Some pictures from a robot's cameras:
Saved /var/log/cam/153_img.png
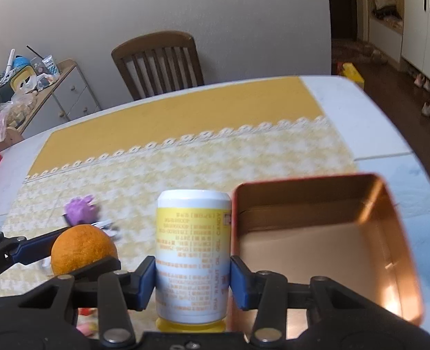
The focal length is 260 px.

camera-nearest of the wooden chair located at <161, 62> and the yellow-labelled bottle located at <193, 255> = The yellow-labelled bottle
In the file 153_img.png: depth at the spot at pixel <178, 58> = 1.080 metres
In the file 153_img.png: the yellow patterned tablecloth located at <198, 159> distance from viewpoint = 0.419 metres
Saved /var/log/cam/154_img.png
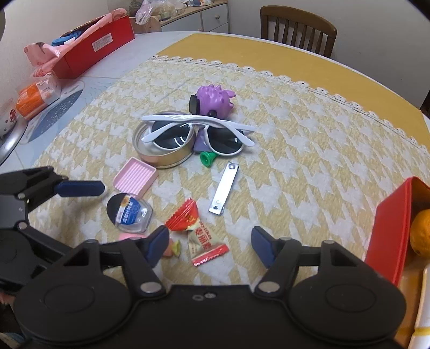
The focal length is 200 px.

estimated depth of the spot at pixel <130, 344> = 0.033 metres
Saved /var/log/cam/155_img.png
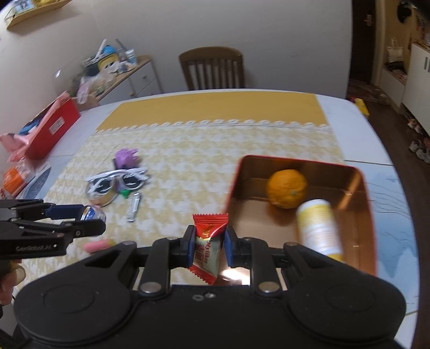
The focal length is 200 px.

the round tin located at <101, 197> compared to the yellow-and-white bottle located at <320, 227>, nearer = The yellow-and-white bottle
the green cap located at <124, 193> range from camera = 0.348 metres
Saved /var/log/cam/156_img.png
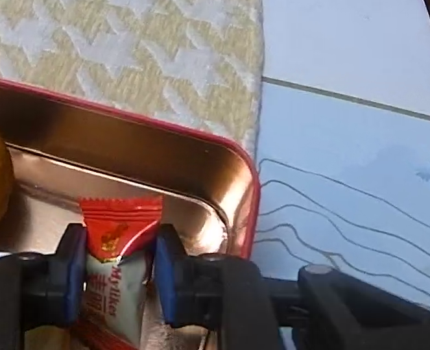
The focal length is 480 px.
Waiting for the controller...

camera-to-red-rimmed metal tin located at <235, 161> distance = 0.160 metres
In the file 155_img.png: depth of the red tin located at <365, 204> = 0.199 metres
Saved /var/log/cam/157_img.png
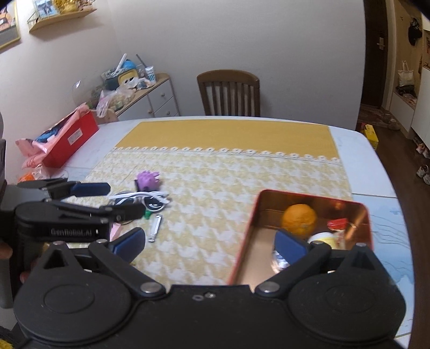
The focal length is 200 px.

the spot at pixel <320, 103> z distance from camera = 1.071 metres
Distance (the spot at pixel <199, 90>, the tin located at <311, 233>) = 1.252 metres
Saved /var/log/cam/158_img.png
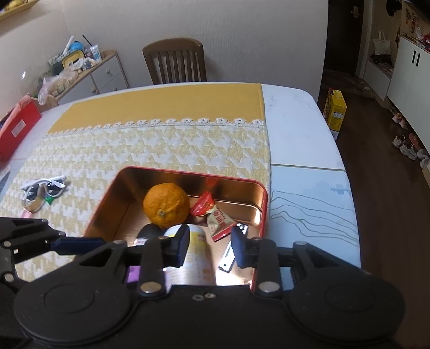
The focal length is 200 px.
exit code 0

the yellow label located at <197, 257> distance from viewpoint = 0.178 metres
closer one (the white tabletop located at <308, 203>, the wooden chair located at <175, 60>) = The white tabletop
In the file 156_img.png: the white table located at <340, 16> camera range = 0.292 metres
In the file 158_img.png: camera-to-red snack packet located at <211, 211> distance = 0.223 metres
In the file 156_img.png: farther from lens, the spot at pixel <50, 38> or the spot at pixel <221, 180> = The spot at pixel <50, 38>
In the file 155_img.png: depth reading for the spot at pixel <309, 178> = 0.272 metres
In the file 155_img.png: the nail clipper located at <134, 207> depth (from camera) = 0.330 metres
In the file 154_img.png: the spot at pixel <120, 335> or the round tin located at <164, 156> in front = The spot at pixel <120, 335>
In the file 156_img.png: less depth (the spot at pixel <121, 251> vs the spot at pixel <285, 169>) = The spot at pixel <121, 251>
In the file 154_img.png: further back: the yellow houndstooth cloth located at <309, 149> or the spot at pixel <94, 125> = The spot at pixel <94, 125>
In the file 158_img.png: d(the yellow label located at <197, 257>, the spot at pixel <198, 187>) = 0.087 metres
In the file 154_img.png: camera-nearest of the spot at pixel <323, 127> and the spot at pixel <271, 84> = The spot at pixel <323, 127>
